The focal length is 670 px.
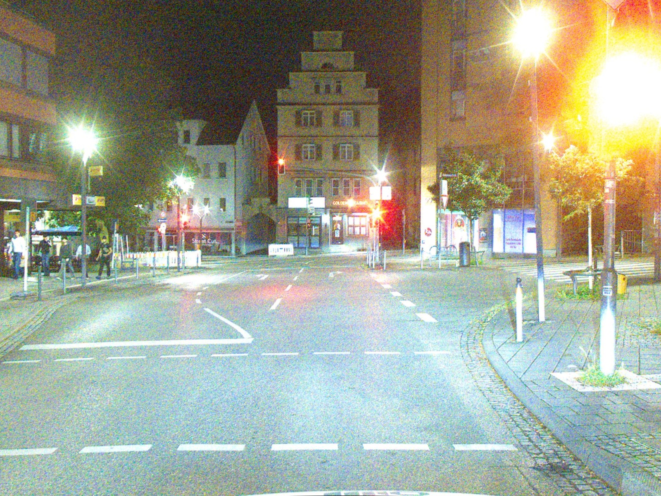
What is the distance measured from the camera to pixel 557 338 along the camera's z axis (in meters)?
9.86

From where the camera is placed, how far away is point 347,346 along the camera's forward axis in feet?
32.3

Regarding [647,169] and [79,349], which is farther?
[647,169]

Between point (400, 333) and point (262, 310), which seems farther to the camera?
point (262, 310)

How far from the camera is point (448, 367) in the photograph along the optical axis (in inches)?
320

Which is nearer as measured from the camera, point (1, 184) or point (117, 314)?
point (117, 314)

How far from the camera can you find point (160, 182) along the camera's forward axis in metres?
33.0

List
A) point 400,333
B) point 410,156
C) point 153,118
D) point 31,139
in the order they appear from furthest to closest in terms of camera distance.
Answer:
point 410,156 → point 153,118 → point 31,139 → point 400,333

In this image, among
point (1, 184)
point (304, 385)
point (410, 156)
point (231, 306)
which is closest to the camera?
point (304, 385)

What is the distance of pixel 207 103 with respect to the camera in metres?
66.6

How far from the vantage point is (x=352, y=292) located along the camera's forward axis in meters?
19.7

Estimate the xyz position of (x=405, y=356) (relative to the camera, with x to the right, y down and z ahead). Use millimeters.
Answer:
(1002, 1383, 8940)

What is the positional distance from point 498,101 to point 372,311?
22.0 metres

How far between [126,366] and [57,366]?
95 centimetres

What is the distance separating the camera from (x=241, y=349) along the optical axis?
9.69m

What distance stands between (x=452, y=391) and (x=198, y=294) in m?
14.7

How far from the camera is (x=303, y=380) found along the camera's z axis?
7.41 metres

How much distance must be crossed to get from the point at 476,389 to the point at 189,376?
325 cm

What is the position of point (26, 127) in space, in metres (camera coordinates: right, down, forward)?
(-12.99, -4.93, 28.71)

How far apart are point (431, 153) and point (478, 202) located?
35.1 feet

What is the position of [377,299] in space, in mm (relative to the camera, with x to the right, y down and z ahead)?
(1222, 1274, 17349)

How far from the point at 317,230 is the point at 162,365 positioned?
6124 cm

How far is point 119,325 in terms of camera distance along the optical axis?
507 inches
